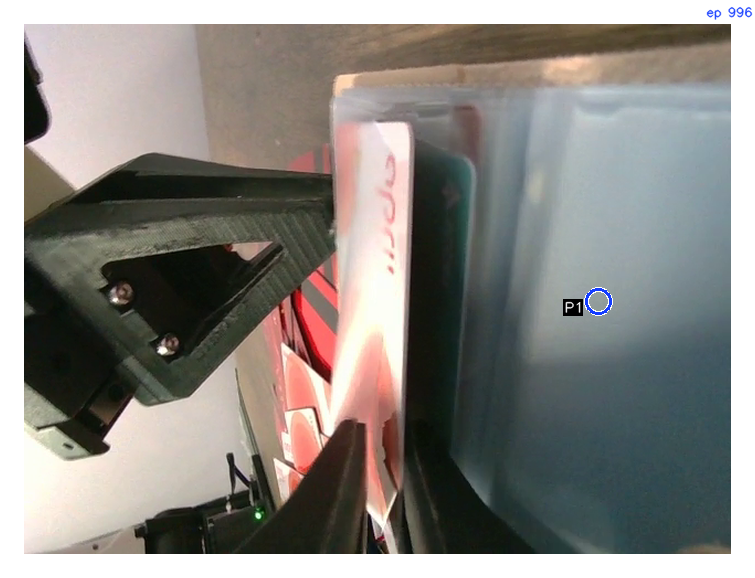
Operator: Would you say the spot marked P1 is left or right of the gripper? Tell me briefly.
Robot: Right for the spot marked P1.
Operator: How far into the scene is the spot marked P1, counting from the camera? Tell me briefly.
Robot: About 5.7cm.
